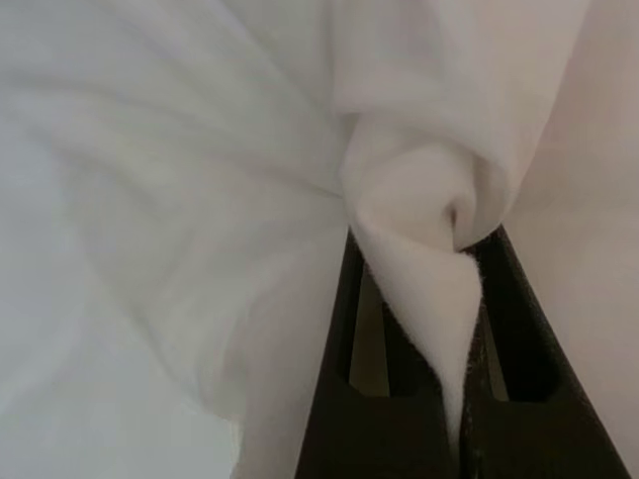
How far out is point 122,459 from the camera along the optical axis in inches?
10.38

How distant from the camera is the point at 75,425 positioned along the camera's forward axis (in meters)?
0.27

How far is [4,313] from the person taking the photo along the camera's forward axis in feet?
0.85

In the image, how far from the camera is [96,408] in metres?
0.26

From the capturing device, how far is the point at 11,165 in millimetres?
232
